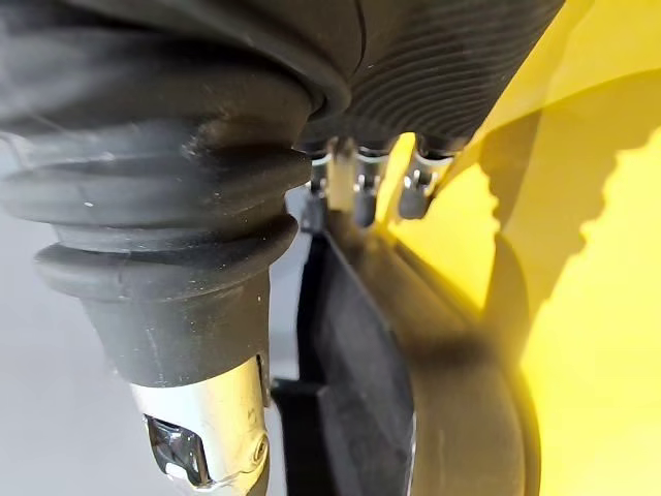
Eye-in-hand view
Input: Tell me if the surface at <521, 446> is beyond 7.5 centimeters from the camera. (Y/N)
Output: Y
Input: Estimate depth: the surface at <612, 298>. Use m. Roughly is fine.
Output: 0.11 meters
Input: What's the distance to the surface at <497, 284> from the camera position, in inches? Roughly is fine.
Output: 6 inches
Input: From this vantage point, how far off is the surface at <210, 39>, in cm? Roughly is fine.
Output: 4 centimeters
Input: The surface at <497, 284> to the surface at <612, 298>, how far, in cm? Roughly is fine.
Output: 5 centimeters
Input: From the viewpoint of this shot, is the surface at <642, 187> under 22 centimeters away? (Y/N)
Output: Y
